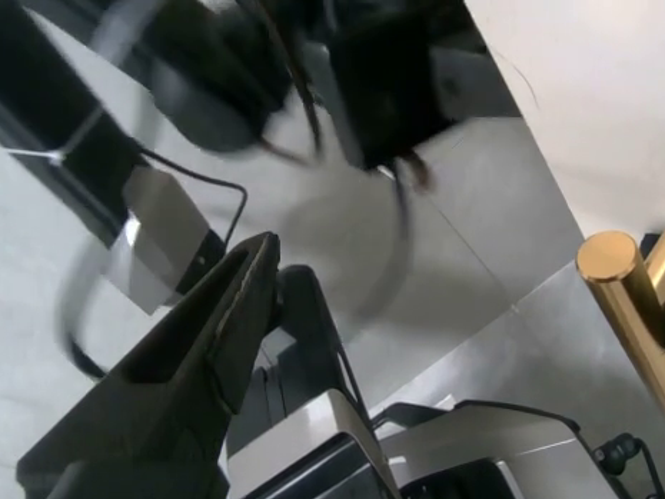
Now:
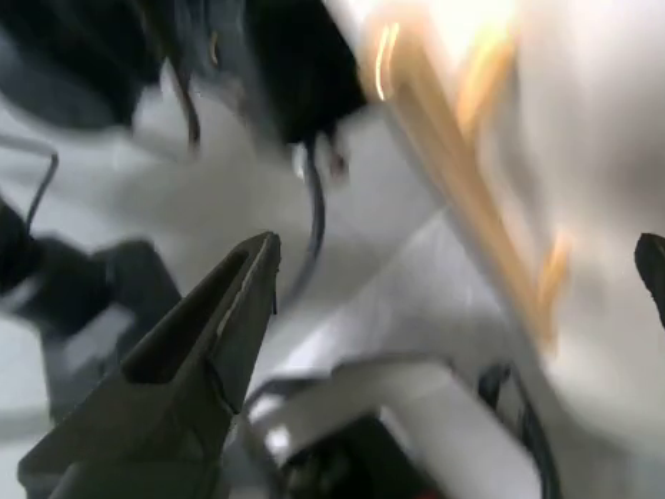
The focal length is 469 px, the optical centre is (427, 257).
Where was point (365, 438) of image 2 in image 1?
[478, 480]
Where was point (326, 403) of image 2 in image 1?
[445, 437]
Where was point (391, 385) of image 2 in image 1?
[510, 430]
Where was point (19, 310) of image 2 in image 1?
hidden
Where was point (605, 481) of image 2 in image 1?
out of view
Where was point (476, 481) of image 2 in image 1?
out of view
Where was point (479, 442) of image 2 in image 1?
out of view
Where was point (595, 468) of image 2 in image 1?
out of view
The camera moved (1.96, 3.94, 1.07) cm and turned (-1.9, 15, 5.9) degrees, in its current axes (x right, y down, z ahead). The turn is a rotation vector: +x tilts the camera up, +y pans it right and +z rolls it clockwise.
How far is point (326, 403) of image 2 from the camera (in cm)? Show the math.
Same point in image 1: (445, 437)
Lens distortion: small
Corrected for the turn = (445, 437) rotated by (1.9, -15, -5.9) degrees = (339, 426)
Disparity in y = 426 - 403 = 23 px
Pixels from centre = 426 - 257 = 169 px
Depth = (focal length * move down - pixels from centre * move ahead) / disparity = (469 * 3.94 - 169 * 1.07) / 23 = (1847.86 - 180.83) / 23 = 1667.03 / 23 = 72.5 cm
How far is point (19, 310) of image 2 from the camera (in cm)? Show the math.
Same point in image 1: hidden, so can't triangulate
Estimated depth ~ 49.7 cm
